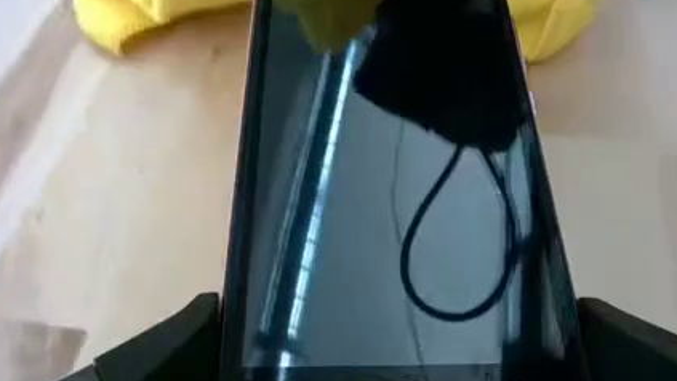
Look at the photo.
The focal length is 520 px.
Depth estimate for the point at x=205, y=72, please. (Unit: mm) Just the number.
232
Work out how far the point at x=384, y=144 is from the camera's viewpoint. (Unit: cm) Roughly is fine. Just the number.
12
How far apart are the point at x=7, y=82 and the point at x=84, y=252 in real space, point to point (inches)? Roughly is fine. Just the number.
4
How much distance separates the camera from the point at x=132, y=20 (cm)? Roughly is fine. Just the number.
23
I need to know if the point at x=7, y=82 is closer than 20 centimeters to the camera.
No
